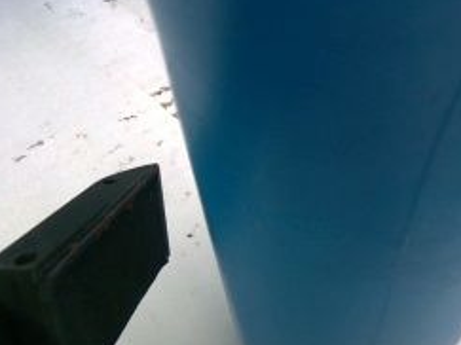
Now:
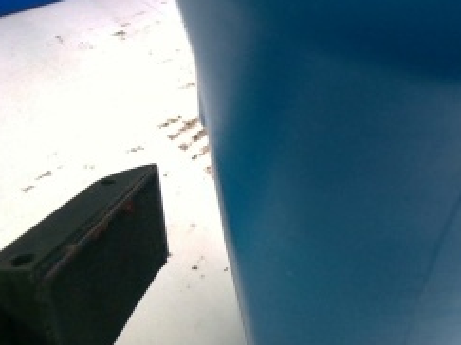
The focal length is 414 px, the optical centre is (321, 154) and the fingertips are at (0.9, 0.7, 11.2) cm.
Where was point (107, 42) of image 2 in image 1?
[97, 9]
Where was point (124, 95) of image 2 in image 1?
[115, 63]
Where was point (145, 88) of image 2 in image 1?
[137, 55]
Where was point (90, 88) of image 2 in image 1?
[80, 56]
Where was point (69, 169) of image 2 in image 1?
[61, 138]
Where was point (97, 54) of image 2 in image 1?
[87, 21]
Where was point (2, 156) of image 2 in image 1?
out of view
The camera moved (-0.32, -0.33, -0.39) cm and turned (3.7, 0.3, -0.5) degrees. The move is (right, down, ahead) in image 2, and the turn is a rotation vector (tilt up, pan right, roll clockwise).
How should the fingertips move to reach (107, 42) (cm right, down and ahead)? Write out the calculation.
Same point in image 1: (97, 9)
Lens distortion: small
Corrected for the turn = (97, 9) rotated by (-3.7, -0.3, 0.5) degrees = (100, 36)
Shift in x = 100 - 107 = -7 px, too small to triangulate
Estimated depth ≈ 30.2 cm
Right of the camera ≈ -15.8 cm
Down from the camera ≈ -8.3 cm
From the fingertips = (right, down, depth) - fingertips = (-15.8, -8.3, 30.2) - (0.9, 0.7, 11.2) = (-16.7, -9.0, 19.0) cm
Between the fingers? no
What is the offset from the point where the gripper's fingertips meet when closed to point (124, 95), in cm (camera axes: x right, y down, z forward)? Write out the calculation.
Same point in image 1: (115, 63)
Lens distortion: small
Corrected for the turn = (115, 63) rotated by (-3.7, -0.3, 0.5) degrees = (115, 89)
Shift in x = 115 - 124 = -9 px, too small to triangulate
Estimated depth ≈ 25.9 cm
Right of the camera = (x - centre x) * depth / focal length = (124 - 321) * 25.9 / 414 = -12.3 cm
Down from the camera = (y - centre y) * depth / focal length = (95 - 154) * 25.9 / 414 = -3.7 cm
From the fingertips = (right, down, depth) - fingertips = (-12.3, -3.7, 25.9) - (0.9, 0.7, 11.2) = (-13.2, -4.4, 14.7) cm
Between the fingers? no
